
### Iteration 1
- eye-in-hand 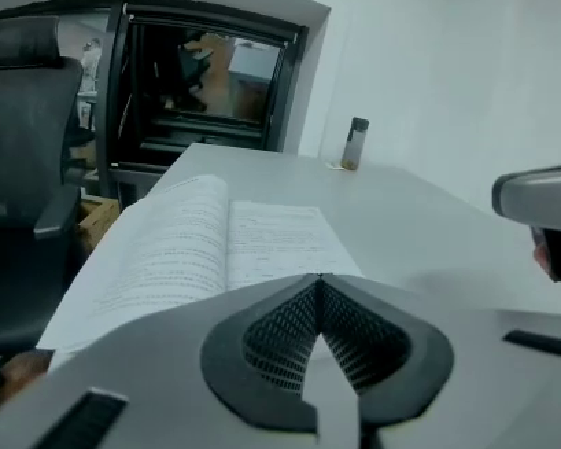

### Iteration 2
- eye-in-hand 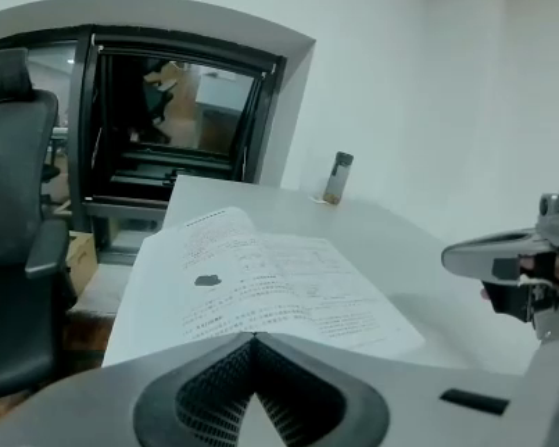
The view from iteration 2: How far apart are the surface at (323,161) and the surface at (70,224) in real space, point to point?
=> 137.1 cm
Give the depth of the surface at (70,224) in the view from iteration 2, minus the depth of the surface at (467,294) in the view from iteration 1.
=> 60.8 cm
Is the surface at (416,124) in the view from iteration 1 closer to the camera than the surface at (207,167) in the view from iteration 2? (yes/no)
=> yes
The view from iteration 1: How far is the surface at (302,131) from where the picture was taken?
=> 75.8 cm
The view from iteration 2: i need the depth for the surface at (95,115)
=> 75.6 cm
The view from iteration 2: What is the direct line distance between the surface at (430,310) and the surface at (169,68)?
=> 183.5 cm
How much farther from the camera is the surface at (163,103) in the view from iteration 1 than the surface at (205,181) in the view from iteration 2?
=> 65.0 cm
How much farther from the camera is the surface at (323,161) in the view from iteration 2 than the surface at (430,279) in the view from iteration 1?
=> 65.0 cm
